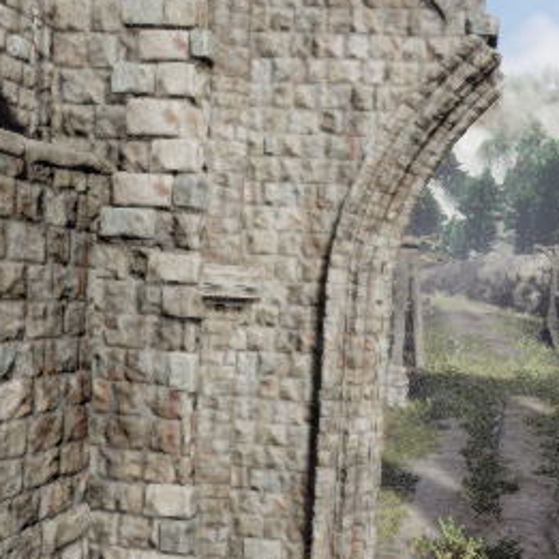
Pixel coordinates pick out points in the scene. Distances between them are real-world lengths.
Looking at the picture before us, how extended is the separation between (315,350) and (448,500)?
6221 mm

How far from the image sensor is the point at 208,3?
8809 mm

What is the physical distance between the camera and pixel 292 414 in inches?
342

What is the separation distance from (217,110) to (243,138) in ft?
1.39

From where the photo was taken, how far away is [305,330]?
866 cm

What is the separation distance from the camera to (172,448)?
8725 mm

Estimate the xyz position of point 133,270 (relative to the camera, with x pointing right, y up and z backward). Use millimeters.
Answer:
(-1651, 56, -8977)

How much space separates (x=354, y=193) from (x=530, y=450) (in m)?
10.5

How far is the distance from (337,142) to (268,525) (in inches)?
192

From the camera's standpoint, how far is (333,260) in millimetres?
8314

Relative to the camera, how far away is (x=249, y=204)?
8.95m

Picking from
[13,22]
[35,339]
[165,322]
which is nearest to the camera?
[35,339]

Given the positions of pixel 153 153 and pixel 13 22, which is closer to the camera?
pixel 153 153

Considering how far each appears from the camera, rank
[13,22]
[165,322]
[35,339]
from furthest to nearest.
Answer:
[13,22] → [165,322] → [35,339]

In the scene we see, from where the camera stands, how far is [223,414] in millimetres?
8801

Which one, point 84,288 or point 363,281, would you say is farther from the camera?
point 84,288

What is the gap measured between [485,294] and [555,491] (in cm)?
4293

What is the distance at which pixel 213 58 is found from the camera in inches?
346

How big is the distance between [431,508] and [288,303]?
20.2 feet

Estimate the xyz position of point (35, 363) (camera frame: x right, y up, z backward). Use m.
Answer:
(-2.54, -0.96, -8.20)

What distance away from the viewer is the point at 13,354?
7.91m

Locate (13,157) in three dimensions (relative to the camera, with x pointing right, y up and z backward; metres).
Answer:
(-2.55, 1.18, -7.89)
